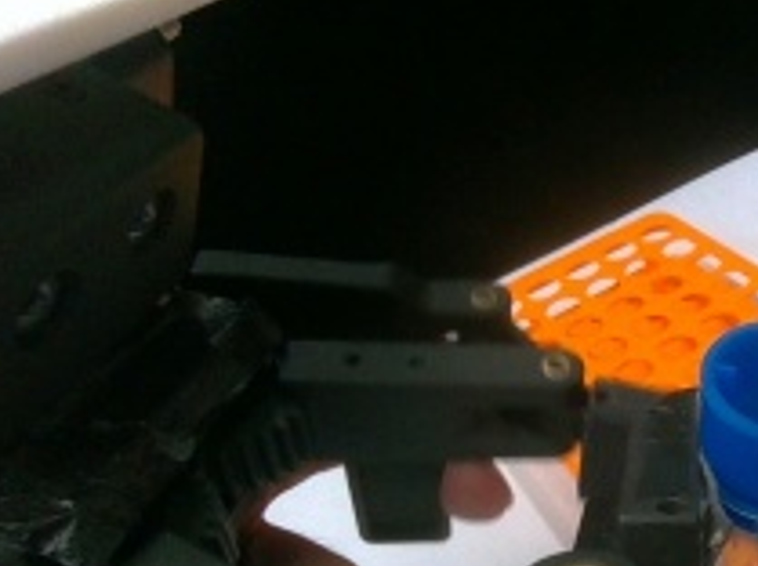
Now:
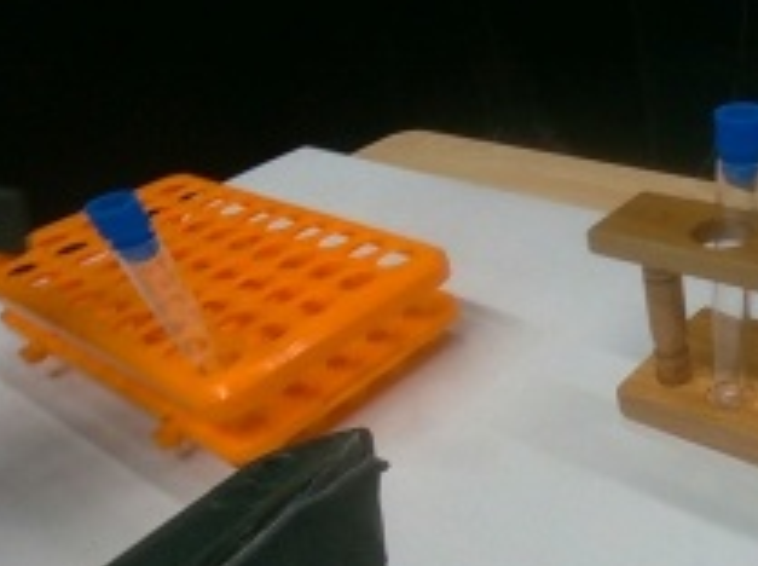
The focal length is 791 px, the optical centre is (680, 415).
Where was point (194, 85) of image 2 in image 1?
[617, 26]
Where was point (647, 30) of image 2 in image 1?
out of view
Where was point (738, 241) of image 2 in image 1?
out of view
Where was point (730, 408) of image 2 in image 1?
out of view
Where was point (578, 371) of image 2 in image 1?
out of view
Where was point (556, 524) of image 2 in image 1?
out of view
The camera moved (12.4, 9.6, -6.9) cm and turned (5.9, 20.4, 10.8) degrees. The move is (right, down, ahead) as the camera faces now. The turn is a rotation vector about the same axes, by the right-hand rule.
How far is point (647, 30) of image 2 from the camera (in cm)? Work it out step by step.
Match in image 1: out of view, so can't triangulate
Estimated depth ≈ 148.0 cm
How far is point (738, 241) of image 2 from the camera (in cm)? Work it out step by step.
Match in image 1: out of view, so can't triangulate
Estimated depth ≈ 25.7 cm
